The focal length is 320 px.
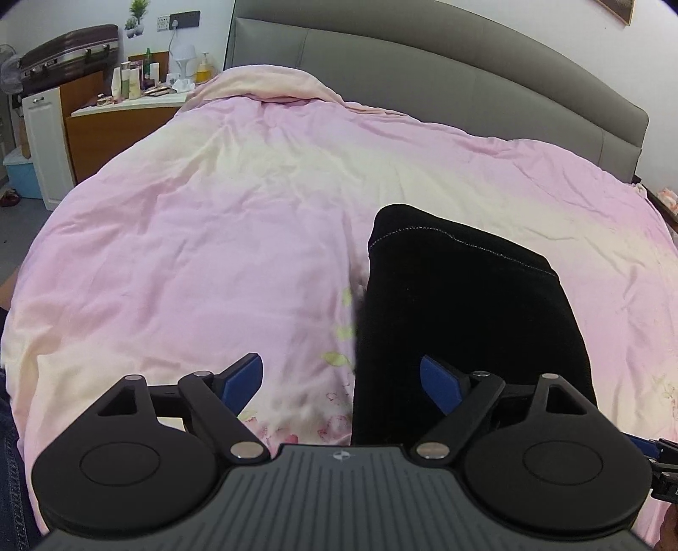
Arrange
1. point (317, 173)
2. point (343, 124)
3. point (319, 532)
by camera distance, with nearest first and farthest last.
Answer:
point (319, 532) < point (317, 173) < point (343, 124)

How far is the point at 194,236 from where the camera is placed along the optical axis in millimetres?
327

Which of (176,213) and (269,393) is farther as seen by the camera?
(176,213)

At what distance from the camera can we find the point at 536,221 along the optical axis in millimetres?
536

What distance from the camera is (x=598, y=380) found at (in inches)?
11.35

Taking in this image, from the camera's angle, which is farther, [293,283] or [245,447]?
[293,283]

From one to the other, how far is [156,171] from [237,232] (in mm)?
183

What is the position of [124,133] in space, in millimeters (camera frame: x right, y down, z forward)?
(-826, -570, 902)

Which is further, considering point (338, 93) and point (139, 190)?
point (338, 93)

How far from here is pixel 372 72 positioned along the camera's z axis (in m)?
0.894

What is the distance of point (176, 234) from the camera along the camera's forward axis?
322mm

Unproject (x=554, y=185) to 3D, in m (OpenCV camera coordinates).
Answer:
(0.577, -0.263, 0.680)

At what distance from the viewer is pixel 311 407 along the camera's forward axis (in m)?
0.223

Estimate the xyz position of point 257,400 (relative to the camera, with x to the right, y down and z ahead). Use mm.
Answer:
(-61, 87, 218)

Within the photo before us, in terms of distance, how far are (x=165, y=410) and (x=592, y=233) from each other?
0.817 m

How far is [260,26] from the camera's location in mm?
846

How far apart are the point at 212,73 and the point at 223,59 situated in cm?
7.6

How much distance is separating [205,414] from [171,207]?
0.354 meters

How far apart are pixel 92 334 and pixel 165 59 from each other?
142.1 centimetres

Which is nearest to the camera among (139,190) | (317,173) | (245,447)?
(245,447)

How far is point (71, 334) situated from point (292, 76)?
0.765 m

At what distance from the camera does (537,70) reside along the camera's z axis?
2.633 ft

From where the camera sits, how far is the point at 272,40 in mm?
866
